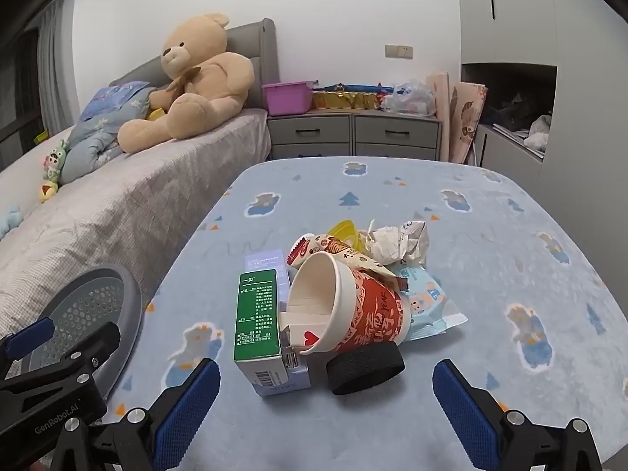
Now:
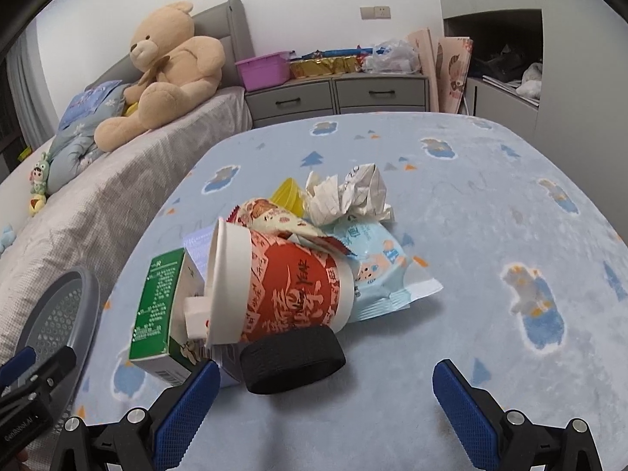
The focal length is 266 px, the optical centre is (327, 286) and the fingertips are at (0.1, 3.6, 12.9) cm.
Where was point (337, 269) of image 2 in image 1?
[401, 301]
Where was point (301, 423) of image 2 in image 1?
[364, 417]
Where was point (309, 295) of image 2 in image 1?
[386, 318]
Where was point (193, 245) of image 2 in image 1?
[260, 266]
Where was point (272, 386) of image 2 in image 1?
[349, 387]
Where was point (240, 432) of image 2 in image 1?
[310, 427]
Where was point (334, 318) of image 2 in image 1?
[397, 336]
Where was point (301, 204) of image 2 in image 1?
[363, 245]
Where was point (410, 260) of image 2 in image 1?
[447, 298]
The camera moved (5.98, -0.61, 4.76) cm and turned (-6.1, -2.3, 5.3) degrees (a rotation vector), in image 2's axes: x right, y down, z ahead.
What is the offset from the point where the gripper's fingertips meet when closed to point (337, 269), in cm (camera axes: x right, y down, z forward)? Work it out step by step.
Match in image 1: (401, 301)
Lens distortion: small
With the camera's turn undone = (401, 301) rotated by (6.1, 2.3, -5.3) degrees = (412, 265)
Shift in x = 412 - 337 = 75 px
Pixels from centre = 412 - 327 = 85 px
Depth = (focal length * move right - pixels from centre * move ahead) / shift = (266 * 5.98 - 85 * 4.76) / 75 = (1590.68 - 404.6) / 75 = 1186.08 / 75 = 15.8 cm
Right of the camera = (x - centre x) * depth / focal length = (337 - 327) * 15.8 / 266 = 0.6 cm
Down from the camera = (y - centre y) * depth / focal length = (269 - 286) * 15.8 / 266 = -1.0 cm
From the fingertips = (right, down, depth) - fingertips = (0.6, -1.0, 15.8) - (0.1, 3.6, 12.9) = (0.5, -4.6, 2.9) cm
Between the fingers? no
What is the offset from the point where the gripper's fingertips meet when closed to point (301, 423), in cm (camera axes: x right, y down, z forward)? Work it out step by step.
Match in image 1: (364, 417)
Lens distortion: too large to triangulate
Depth by eye ≈ 14.5 cm
Right of the camera ≈ -1.6 cm
Down from the camera ≈ 8.3 cm
From the fingertips = (right, down, depth) - fingertips = (-1.6, 8.3, 14.5) - (0.1, 3.6, 12.9) = (-1.7, 4.7, 1.6) cm
Between the fingers? no
